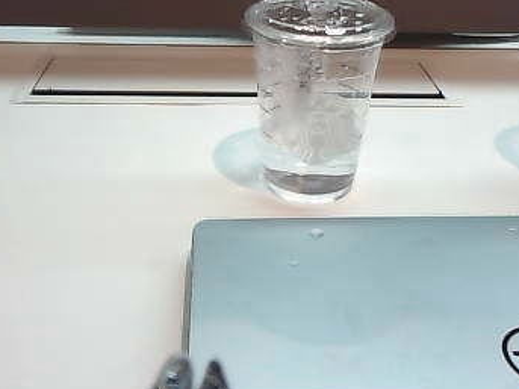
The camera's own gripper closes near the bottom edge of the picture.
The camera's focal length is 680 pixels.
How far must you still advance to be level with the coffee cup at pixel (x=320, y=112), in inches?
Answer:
12.1 in
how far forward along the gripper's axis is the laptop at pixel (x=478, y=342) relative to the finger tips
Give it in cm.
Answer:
16.4 cm
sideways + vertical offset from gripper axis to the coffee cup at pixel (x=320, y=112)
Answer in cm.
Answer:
right by 4.1 cm, down by 12.9 cm
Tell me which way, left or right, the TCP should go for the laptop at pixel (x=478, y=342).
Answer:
right
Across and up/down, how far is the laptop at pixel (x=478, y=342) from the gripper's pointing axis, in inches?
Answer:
right by 4.2 in, down by 6.7 in
